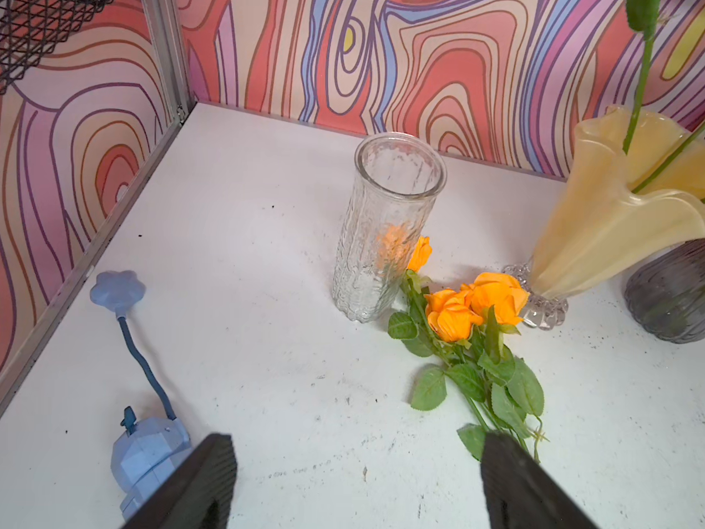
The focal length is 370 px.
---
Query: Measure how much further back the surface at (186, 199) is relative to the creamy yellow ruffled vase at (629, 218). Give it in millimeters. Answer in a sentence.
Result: It's 195 mm deeper.
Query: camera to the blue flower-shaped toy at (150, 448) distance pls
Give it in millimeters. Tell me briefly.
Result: Roughly 291 mm.
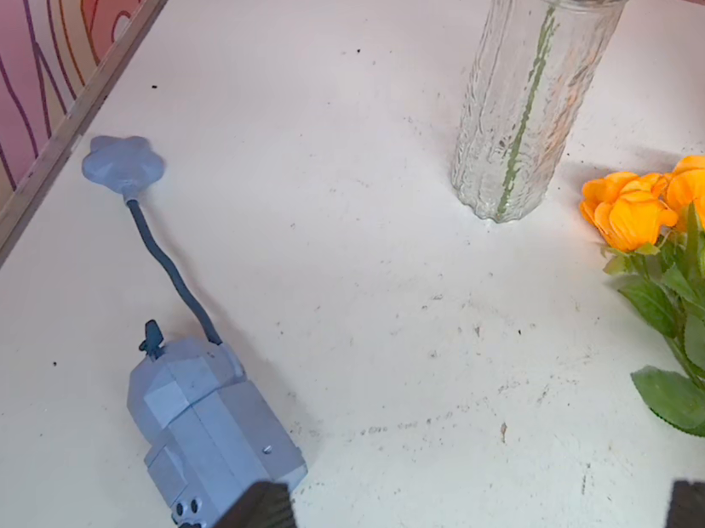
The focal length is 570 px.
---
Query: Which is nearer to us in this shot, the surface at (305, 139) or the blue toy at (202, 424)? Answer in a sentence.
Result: Pretty sure it's the blue toy at (202, 424).
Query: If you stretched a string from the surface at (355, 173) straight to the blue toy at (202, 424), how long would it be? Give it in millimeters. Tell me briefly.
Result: Just about 205 mm.
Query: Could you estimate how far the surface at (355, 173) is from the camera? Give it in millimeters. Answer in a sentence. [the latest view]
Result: The depth is 444 mm.
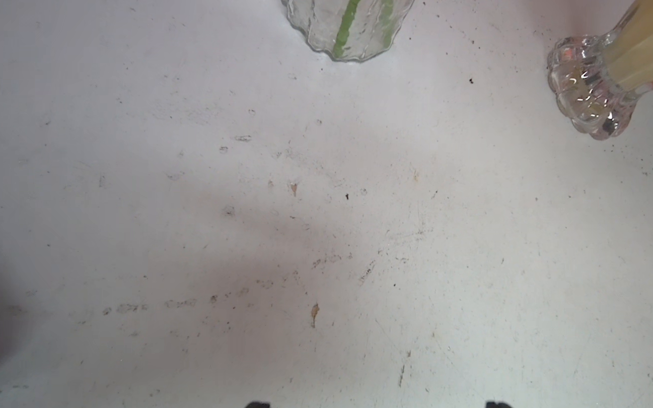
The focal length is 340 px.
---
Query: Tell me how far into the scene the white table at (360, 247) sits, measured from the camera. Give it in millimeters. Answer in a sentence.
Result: Its depth is about 185 mm.
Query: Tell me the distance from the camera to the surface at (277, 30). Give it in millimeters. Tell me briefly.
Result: 214 mm.
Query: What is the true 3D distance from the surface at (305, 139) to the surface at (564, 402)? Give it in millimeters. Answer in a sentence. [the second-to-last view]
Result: It comes to 264 mm.
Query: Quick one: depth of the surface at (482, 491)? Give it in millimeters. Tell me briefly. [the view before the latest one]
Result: About 343 mm from the camera.
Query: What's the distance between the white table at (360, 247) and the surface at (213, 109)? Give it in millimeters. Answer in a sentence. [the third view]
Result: They're about 102 mm apart.
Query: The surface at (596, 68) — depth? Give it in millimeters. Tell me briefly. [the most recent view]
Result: 249 mm or so.
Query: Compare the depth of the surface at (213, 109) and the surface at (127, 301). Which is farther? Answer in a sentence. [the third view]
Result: I think the surface at (213, 109).
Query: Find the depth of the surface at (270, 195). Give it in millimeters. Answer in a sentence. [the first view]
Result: The depth is 524 mm.
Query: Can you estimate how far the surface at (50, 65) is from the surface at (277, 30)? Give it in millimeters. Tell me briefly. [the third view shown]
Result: Somewhere around 109 mm.
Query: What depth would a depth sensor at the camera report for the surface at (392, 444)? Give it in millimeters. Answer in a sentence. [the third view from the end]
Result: I'd estimate 371 mm.
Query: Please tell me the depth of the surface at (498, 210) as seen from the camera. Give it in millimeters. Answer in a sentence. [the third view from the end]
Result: I'd estimate 578 mm.
